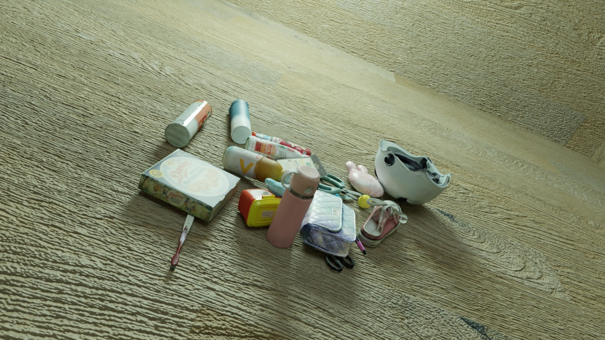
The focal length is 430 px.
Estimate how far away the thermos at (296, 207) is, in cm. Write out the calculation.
Opposite edges: (310, 166), (276, 246)
Real size across the line of sight ~ 19.5 cm
Size in the image = sqrt((310 - 276)**2 + (246 - 166)**2) = 87 px
Depth = focal length * real size / size in the image = 430 * 19.5 / 87 = 96.4 cm
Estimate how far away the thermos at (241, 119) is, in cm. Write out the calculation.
Opposite edges: (239, 99), (241, 144)
Real size across the line of sight ~ 14.7 cm
Size in the image = sqrt((241 - 239)**2 + (144 - 99)**2) = 45 px
Depth = focal length * real size / size in the image = 430 * 14.7 / 45 = 140.5 cm
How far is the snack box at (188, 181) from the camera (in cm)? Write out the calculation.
Opposite edges: (147, 169), (224, 205)
Real size across the line of sight ~ 20.3 cm
Size in the image = sqrt((224 - 147)**2 + (205 - 169)**2) = 85 px
Depth = focal length * real size / size in the image = 430 * 20.3 / 85 = 102.7 cm
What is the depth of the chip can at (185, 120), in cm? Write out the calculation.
Opposite edges: (169, 143), (208, 103)
Real size across the line of sight ~ 16.3 cm
Size in the image = sqrt((208 - 169)**2 + (143 - 103)**2) = 56 px
Depth = focal length * real size / size in the image = 430 * 16.3 / 56 = 125.2 cm
